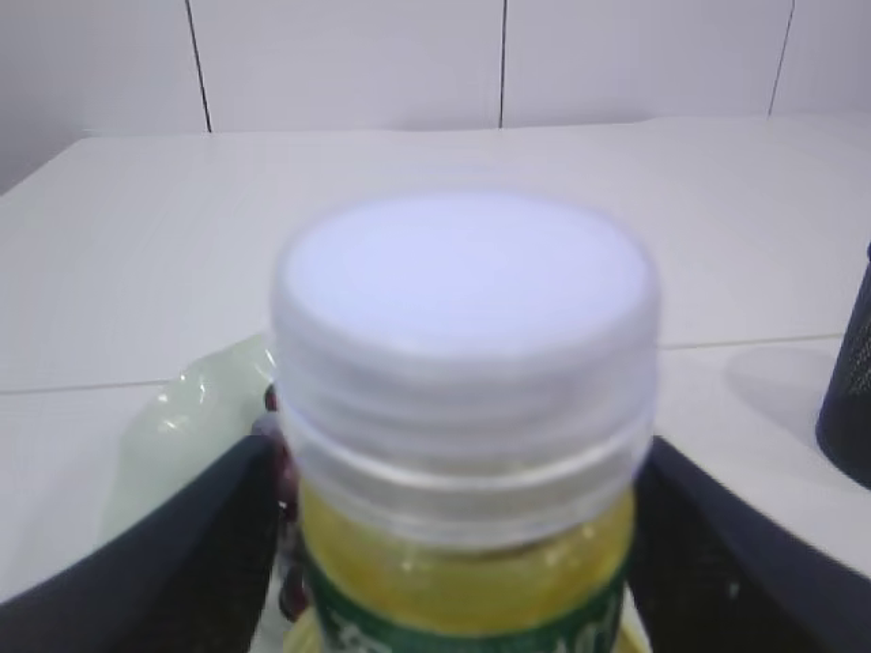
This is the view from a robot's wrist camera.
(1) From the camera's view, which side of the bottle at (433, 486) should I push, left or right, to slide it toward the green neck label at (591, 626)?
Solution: left
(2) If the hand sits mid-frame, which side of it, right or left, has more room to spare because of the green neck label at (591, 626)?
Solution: left
